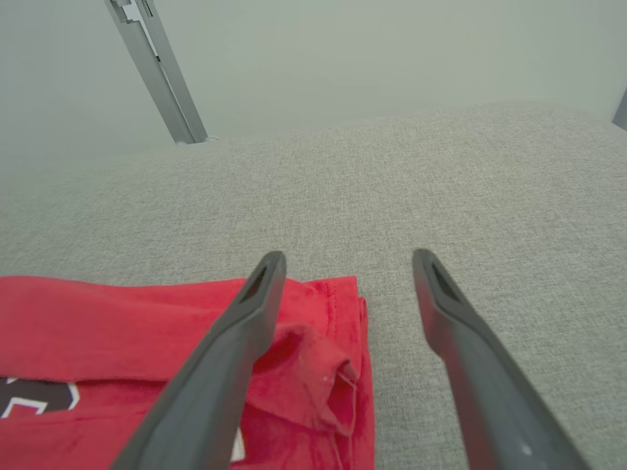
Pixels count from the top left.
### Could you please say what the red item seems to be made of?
It seems to be made of soft cloth.

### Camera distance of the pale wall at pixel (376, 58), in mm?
606

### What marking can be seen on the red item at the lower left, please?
A black and white print

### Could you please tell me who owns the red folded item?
Sorry, the photo can't tell.

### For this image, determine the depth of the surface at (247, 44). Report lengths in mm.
592

